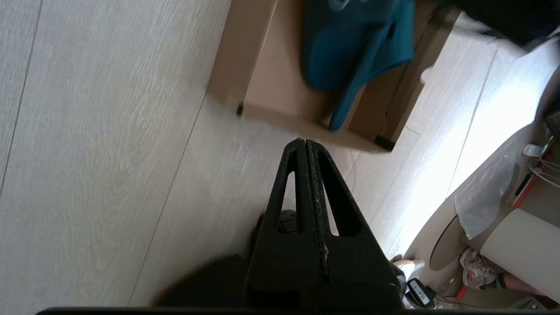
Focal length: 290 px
Could you tell me how far apart the point at 483,51 and the point at 151,179 really are?
[A] 81 centimeters
[B] 161 centimeters
[C] 321 centimeters
Answer: A
I need to know which is nearer the camera, the point at 387,73 or the point at 483,51.
[A] the point at 387,73
[B] the point at 483,51
Answer: A
Estimate the distance from the camera to the point at 519,137.
[A] 108 centimeters
[B] 59 centimeters
Answer: A
The point at 387,73 and the point at 505,295: distance?
[A] 253 centimeters
[B] 143 centimeters
Answer: B
Estimate the distance that separates the point at 377,161 and the point at 211,173.
[A] 172 centimeters
[B] 353 centimeters
[C] 41 centimeters
[D] 84 centimeters
Answer: C
So is the point at 377,161 further from the camera than 40 centimeters, would you say?
[A] Yes
[B] No
Answer: A
Could you estimate how far the point at 211,173 is from the camera?
[A] 46 centimeters
[B] 22 centimeters
[C] 68 centimeters
[D] 32 centimeters
Answer: A
Estimate the camera's range to the point at 151,179.
[A] 41 centimeters
[B] 28 centimeters
Answer: A
